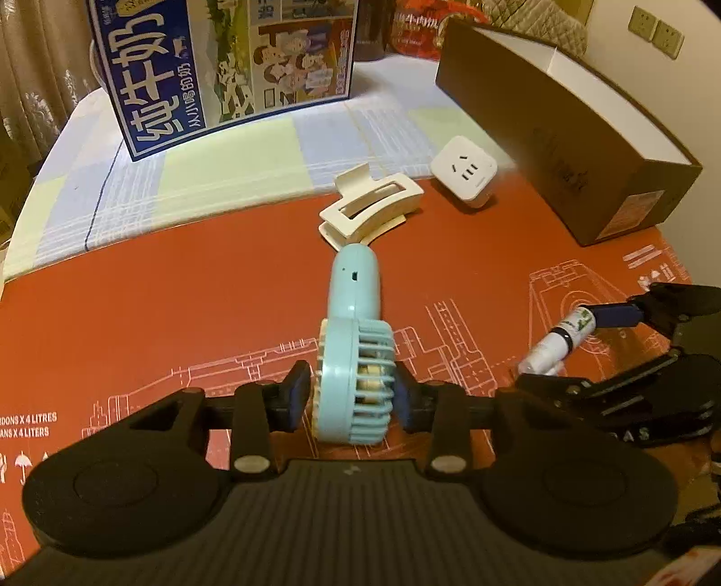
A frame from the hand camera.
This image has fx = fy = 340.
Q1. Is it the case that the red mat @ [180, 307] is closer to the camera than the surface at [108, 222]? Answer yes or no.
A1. Yes

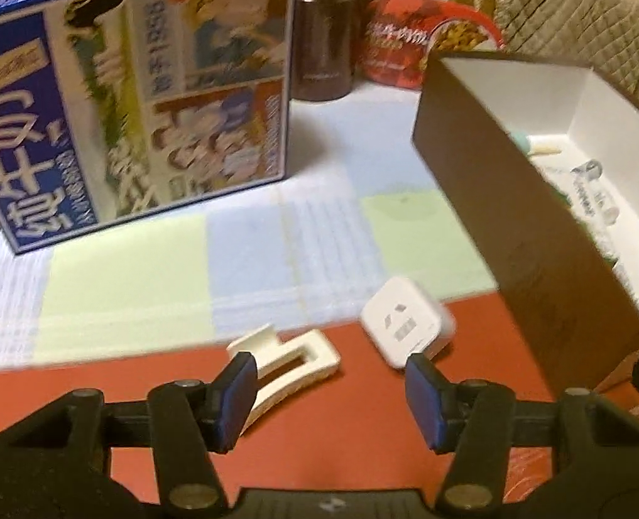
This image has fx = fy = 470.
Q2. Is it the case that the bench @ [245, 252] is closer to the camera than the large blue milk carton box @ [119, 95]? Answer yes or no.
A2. No

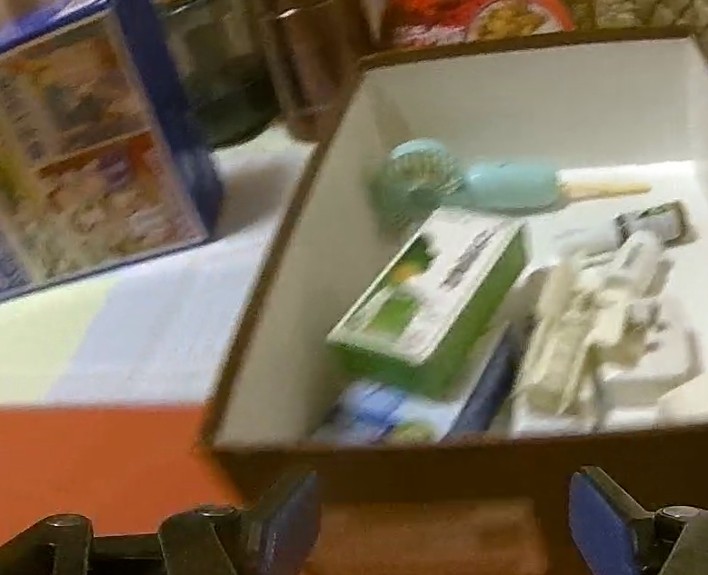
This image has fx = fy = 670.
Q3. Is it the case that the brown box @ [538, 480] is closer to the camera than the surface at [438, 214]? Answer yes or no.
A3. Yes

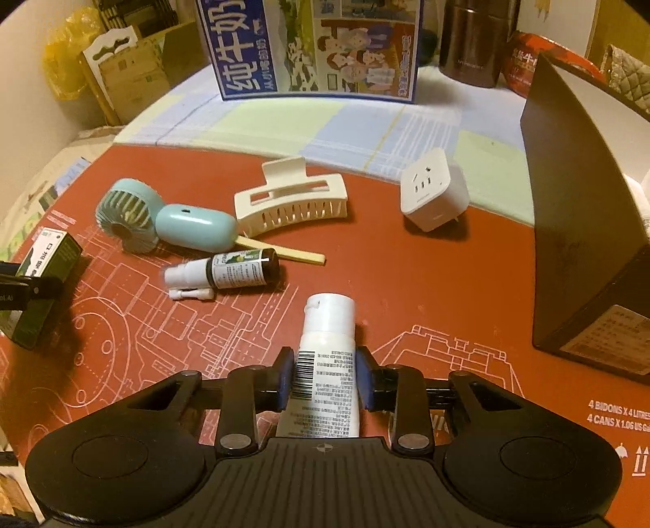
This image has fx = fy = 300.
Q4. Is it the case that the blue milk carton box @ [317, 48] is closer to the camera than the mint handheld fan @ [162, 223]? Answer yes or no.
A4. No

